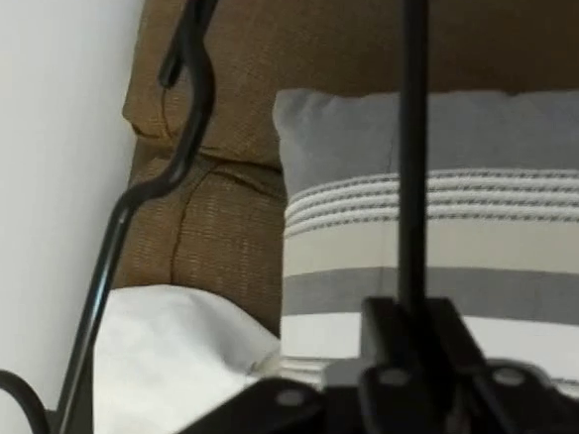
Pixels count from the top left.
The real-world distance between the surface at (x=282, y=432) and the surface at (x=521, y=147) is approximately 10.3 in.
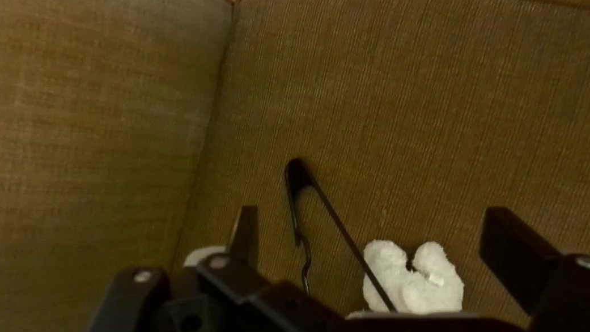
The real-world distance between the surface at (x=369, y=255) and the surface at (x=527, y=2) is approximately 12.4 in.
